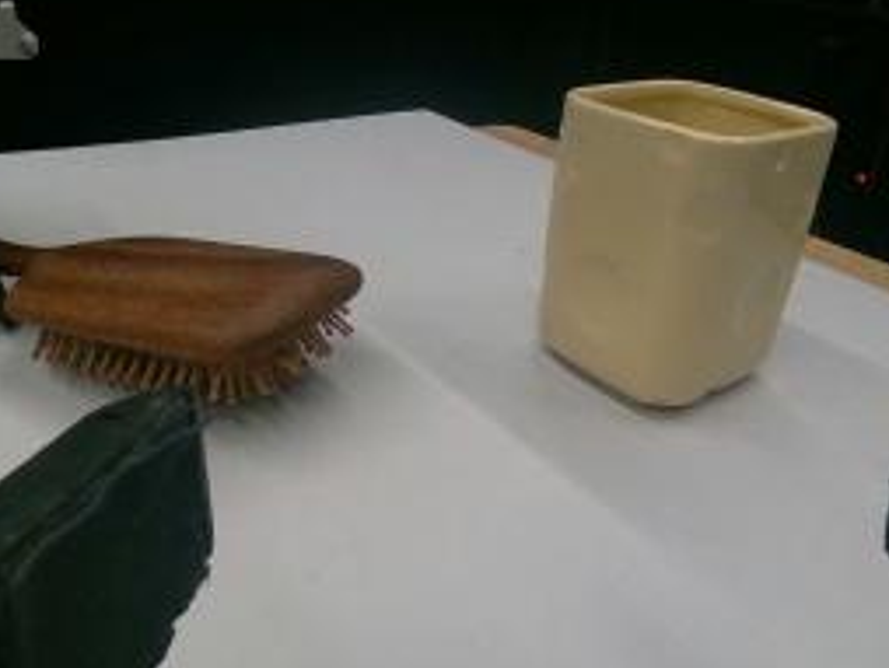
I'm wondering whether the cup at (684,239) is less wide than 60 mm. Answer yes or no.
no
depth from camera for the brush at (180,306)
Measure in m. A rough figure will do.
About 0.27 m from the camera.
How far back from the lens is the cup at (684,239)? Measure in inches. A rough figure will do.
Depth: 10 in.
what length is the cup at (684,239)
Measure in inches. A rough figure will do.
I make the cup at (684,239) about 5 in.
